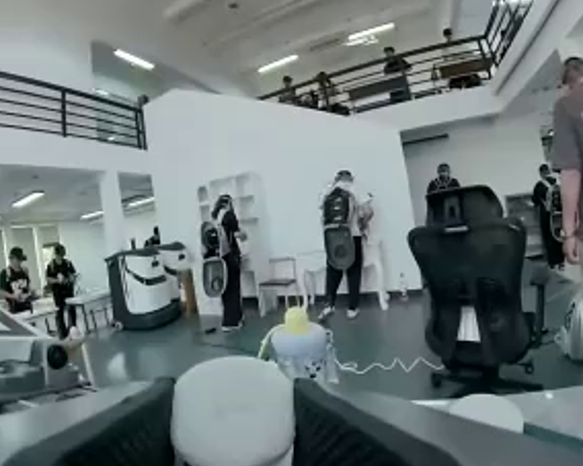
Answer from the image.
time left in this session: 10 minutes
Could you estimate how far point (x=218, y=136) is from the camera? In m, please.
4.15 m

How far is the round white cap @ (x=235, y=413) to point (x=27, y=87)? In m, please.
4.78 m

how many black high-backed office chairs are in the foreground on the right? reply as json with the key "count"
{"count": 1}

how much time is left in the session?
10 minutes

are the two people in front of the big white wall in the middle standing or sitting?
standing

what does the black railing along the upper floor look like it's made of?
metal

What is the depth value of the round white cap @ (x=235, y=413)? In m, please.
0.09 m

